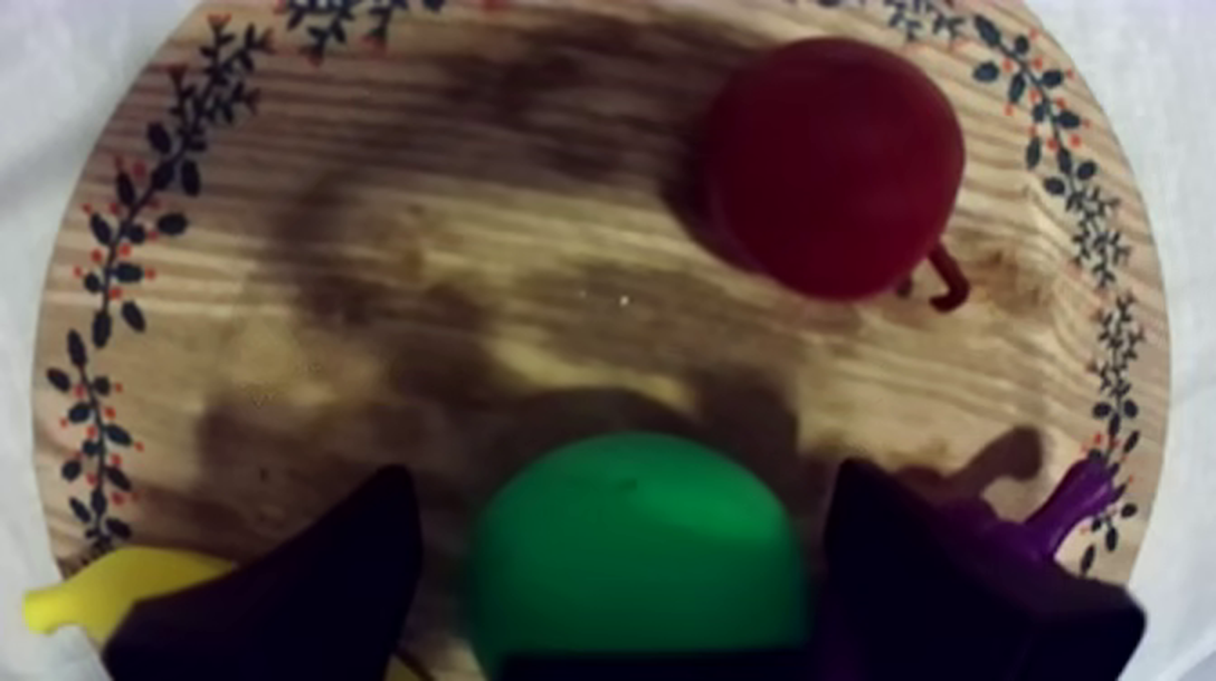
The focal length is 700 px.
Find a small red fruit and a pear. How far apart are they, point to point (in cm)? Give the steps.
Small red fruit: at (835, 162), depth ≈ 10.8 cm
Pear: at (634, 560), depth ≈ 10.8 cm
Offset across the image ≈ 7.2 cm
Depth offset = 10.8 - 10.8 = 0.0 cm
Total distance = sqrt(offset across the image^2 + depth offset^2) = sqrt(7.2^2 + 0.0^2) = 7.2 cm
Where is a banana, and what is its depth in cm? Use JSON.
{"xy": [111, 587], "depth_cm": 12.7}
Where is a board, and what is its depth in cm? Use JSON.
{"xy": [455, 236], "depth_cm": 14.6}
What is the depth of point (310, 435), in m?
0.151
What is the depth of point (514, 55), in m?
0.137
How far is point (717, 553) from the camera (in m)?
0.109
